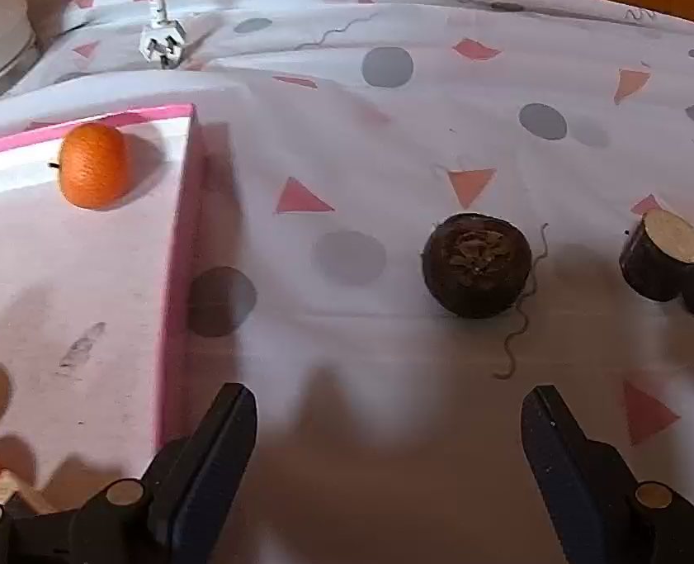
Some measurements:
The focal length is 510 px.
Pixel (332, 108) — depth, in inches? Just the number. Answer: 10.4
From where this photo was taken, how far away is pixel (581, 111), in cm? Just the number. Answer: 28.2
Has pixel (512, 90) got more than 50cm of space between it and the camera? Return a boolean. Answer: false
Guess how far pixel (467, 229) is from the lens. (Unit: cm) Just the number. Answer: 18.7
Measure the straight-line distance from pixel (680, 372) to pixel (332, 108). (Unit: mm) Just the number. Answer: 215
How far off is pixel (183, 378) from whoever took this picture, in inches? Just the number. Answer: 6.4
